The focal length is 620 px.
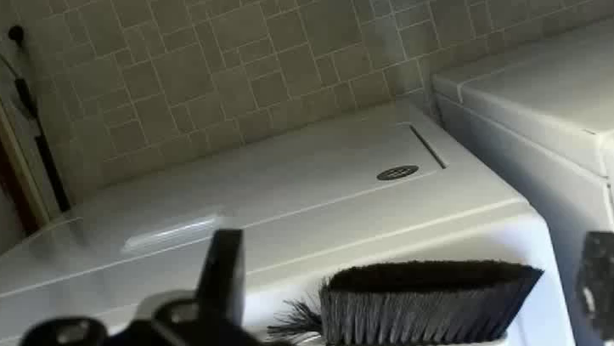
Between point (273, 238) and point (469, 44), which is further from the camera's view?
point (469, 44)

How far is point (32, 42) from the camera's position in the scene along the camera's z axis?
4.610ft

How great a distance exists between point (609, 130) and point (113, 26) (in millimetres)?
1144

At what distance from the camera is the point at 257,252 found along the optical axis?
0.602 metres

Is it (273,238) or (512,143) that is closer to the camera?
(273,238)

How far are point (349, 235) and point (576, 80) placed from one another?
0.400 metres

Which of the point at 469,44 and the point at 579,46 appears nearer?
the point at 579,46

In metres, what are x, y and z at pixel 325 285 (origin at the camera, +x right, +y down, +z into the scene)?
(0.014, 0.087, 0.482)

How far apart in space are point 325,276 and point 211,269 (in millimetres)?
365

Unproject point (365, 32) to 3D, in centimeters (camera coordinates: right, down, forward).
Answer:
(12.8, -30.7, 137.5)

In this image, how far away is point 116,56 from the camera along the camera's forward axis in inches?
55.20

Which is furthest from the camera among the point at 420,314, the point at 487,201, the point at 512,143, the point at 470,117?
the point at 470,117

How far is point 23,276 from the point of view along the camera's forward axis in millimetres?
815

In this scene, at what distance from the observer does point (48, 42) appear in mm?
1404

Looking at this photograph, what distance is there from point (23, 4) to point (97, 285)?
3.178 feet

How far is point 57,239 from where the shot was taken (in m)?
1.019

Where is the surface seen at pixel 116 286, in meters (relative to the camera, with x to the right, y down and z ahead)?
(-0.198, 0.118, 0.643)

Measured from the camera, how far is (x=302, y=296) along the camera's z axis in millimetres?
491

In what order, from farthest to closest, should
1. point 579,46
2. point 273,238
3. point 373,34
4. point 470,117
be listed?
point 373,34 → point 579,46 → point 470,117 → point 273,238

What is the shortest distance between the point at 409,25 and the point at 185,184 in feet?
1.985

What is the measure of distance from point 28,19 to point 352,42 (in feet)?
2.389

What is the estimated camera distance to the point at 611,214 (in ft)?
1.680

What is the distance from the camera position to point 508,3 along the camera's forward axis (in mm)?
1359
